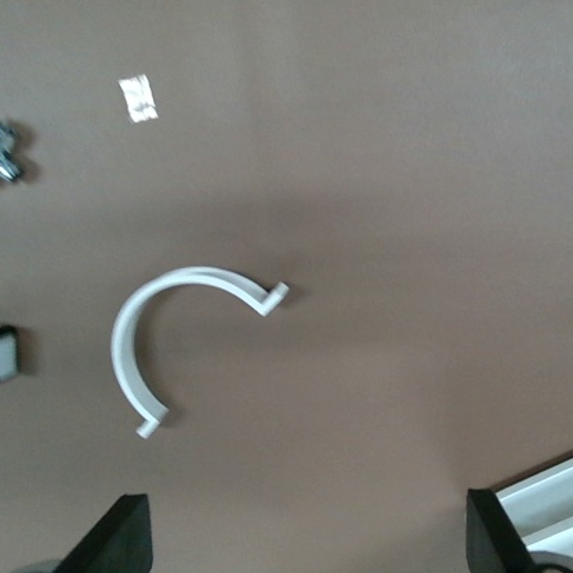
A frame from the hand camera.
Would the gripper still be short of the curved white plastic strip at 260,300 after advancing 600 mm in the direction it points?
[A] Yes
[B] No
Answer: B
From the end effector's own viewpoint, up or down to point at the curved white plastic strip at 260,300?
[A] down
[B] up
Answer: B
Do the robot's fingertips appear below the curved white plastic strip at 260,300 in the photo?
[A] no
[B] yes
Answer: B
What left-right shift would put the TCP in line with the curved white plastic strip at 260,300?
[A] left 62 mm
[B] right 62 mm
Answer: A
